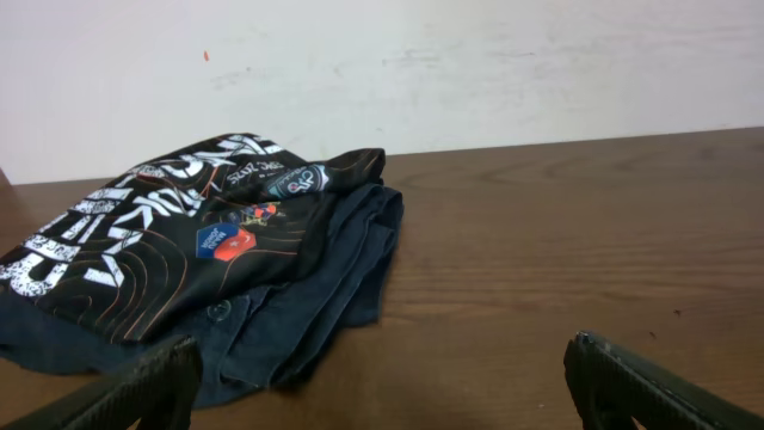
**the depth at the black fabric at x=199, y=228?
A) 0.160 m B) 0.268 m**
B) 0.268 m

**Test item: indicate whether the black fabric at x=199, y=228 is located left or right of the gripper.
A) left B) right**
A) left

